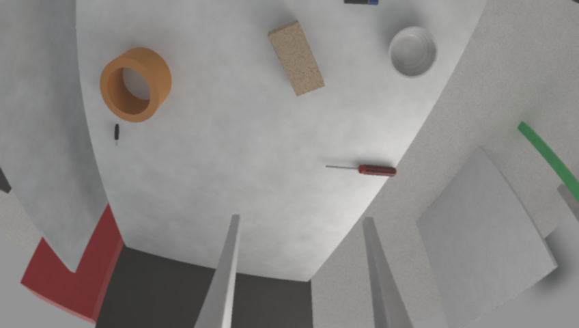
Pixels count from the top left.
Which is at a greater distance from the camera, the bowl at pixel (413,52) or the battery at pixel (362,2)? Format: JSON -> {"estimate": "bowl"}
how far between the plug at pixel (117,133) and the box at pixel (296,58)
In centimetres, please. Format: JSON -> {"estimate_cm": 34.6}
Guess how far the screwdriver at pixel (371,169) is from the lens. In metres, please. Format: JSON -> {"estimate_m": 0.452}
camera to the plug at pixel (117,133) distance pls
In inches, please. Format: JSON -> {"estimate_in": 15.9}
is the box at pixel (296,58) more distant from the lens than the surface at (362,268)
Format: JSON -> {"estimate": false}
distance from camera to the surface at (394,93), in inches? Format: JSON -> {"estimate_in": 14.5}
